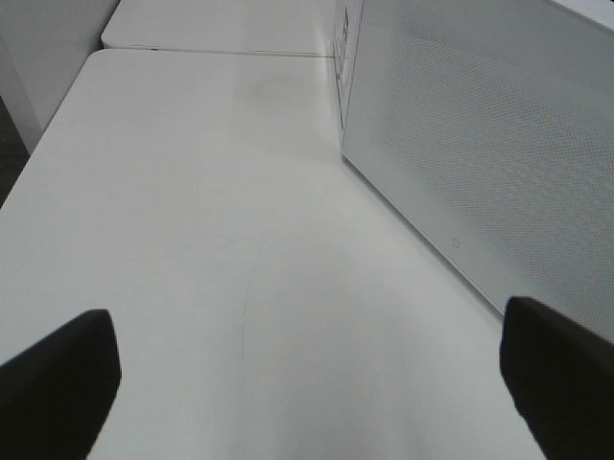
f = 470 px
How do point (x=126, y=219) and point (x=287, y=26) compare, which is closer to the camera?
Answer: Point (x=126, y=219)
farther from camera: point (x=419, y=111) or point (x=15, y=21)?
Answer: Point (x=15, y=21)
how far is it point (x=388, y=96) to point (x=287, y=26)
Answer: 39.7cm
How much distance separates the camera from point (x=388, y=96)?
Answer: 42.5cm
